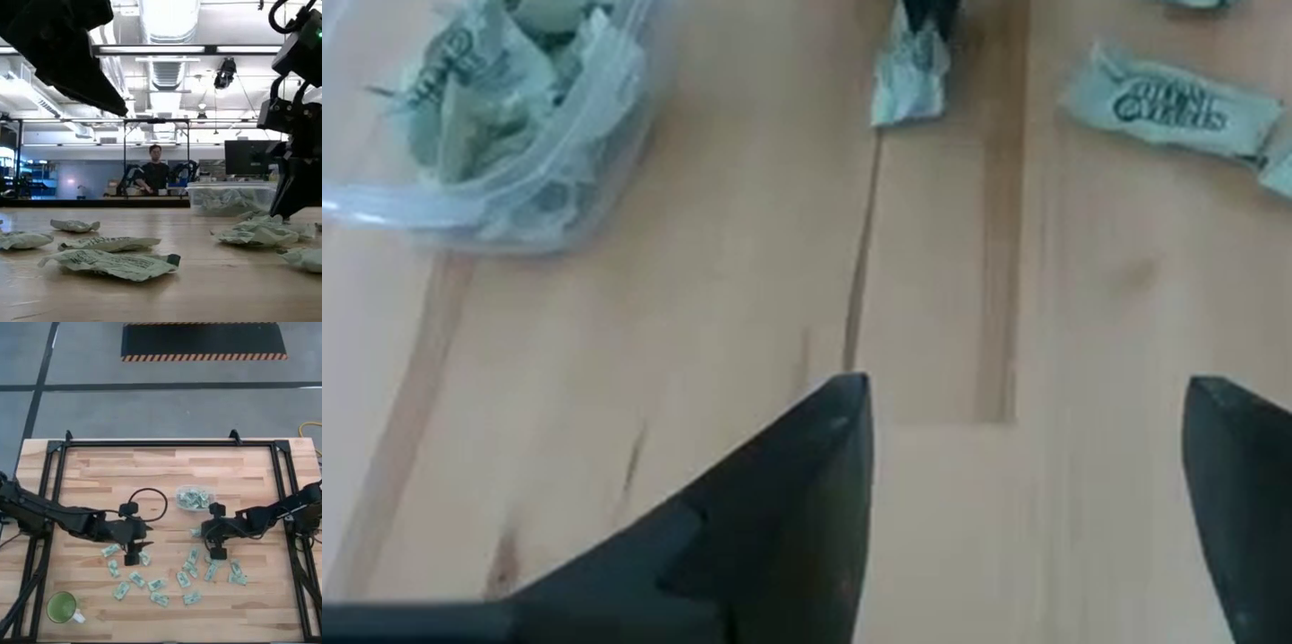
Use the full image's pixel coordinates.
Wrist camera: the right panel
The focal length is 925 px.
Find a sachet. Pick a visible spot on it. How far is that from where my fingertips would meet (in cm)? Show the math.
Where the fingertips would meet: pixel (1032, 416), depth: about 11.0 cm
Sachet: pixel (912, 71), depth: about 28.8 cm
Ahead = object depth - fingertip depth = 28.8 - 11.0 = 17.8 cm
Right of the fingertips: about -2.1 cm
Down from the fingertips: about -7.6 cm
Total distance = sqrt(ahead^2 + right^2 + down^2) = sqrt(17.8^2 + (-2.1)^2 + (-7.6)^2) = 19.5 cm
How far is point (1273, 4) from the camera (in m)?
0.293
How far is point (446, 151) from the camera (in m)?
0.244
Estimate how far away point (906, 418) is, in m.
0.240
